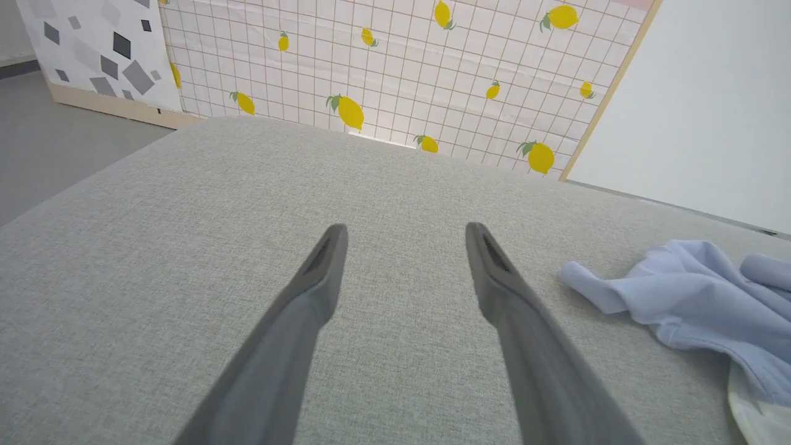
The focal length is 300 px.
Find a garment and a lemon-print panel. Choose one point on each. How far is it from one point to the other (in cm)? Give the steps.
Garment: pixel (692, 302), depth ≈ 20.3 cm
Lemon-print panel: pixel (401, 73), depth ≈ 83.4 cm
Offset in the image plane ≈ 48.3 cm
Depth offset = 83.4 - 20.3 = 63.1 cm
Straight-line distance = √(offset in the image plane² + depth offset²) = √(48.3² + 63.1²) = 79.5 cm
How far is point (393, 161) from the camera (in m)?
0.371
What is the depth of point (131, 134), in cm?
99.3
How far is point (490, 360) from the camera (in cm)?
17.9
